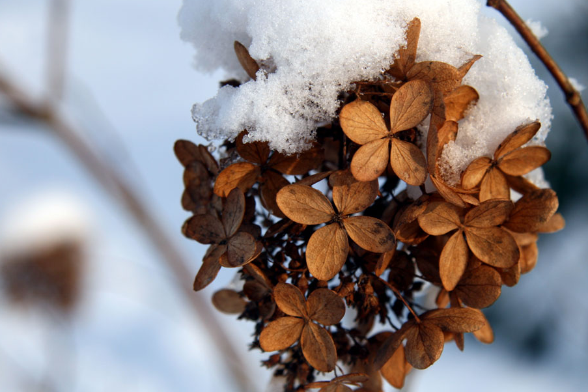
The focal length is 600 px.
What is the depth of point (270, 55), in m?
0.157
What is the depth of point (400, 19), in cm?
15.4
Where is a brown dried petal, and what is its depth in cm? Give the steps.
Pixel: (454, 319)
Endpoints: (421, 319), (484, 320)
Span in the image = √((484 - 421)² + (320 - 319)²) = 63 px
Actual span ≈ 1.5 cm
Depth = focal length × actual span / span in the image = 600 × 1.5 / 63 = 14.3 cm
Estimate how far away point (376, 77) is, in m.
0.151
